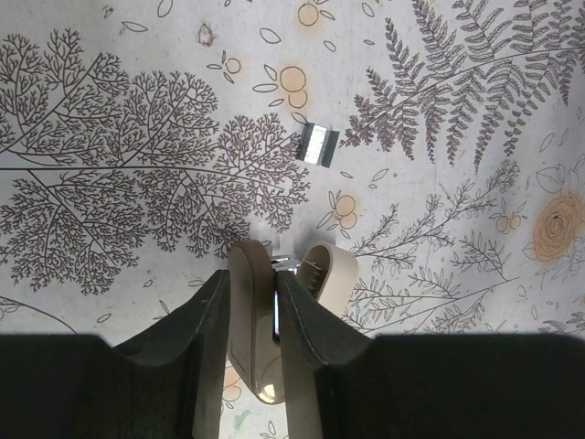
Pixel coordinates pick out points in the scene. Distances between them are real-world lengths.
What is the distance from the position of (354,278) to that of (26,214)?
0.125 meters

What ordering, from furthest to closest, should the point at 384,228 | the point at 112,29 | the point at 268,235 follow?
the point at 384,228 → the point at 268,235 → the point at 112,29

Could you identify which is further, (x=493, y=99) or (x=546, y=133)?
(x=546, y=133)

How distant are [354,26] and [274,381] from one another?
0.144 meters

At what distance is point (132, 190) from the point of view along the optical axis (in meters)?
0.140

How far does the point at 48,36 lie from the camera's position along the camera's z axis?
0.117m

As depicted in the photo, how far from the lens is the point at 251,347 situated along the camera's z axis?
14.6 cm

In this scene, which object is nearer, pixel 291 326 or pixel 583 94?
pixel 291 326

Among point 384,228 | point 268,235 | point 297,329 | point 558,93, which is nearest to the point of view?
point 297,329

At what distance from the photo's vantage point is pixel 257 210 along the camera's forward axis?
163 millimetres

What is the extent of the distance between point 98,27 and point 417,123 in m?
0.137

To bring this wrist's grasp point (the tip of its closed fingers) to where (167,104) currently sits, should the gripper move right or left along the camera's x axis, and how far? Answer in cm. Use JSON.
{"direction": "left", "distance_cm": 3.0}

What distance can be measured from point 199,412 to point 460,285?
195 millimetres

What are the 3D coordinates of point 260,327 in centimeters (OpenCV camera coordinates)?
(-1.2, 4.0, 14.5)

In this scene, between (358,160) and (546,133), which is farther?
(546,133)

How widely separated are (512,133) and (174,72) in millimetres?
174

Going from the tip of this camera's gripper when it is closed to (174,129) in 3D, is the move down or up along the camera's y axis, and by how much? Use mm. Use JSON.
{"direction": "up", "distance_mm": 53}

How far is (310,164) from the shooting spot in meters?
0.168

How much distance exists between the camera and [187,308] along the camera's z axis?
0.098 metres

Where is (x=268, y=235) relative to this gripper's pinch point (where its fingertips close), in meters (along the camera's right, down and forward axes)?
(0.004, -0.013, 0.020)

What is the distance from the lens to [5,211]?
0.406ft

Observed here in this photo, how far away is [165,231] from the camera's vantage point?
0.149 metres

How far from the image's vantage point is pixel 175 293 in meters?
0.157

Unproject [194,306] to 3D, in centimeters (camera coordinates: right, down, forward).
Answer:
(-2.5, 2.2, 9.9)

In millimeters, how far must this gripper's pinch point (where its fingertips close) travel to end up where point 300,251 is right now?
34

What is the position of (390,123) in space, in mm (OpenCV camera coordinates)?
(43, -43, 179)

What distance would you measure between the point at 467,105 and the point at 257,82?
0.354 ft
